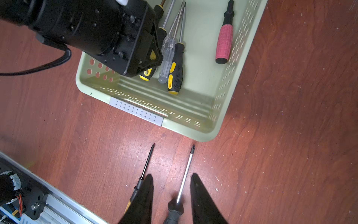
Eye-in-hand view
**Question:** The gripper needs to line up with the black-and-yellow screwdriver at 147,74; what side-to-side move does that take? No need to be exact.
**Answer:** 5 centimetres left

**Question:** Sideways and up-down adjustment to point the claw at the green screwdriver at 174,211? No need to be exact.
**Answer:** 0 centimetres left, then 15 centimetres down

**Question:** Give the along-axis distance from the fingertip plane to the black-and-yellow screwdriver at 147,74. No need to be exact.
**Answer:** 17 centimetres

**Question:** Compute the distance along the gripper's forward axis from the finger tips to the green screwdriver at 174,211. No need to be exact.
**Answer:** 6 centimetres

